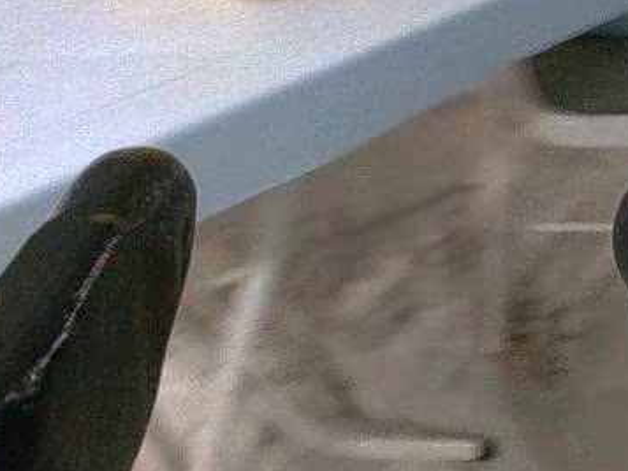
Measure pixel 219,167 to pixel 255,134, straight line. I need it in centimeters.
The distance is about 1.7 centimetres.
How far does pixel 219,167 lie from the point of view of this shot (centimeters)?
I'd estimate 23.1 centimetres.
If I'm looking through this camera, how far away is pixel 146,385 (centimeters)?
8.7 centimetres from the camera.
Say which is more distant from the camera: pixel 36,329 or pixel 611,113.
I think pixel 611,113.
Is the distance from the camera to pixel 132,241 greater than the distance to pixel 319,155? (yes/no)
no
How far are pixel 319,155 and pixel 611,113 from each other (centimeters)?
~63.5 centimetres
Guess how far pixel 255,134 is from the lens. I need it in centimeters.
23.6 centimetres, roughly.
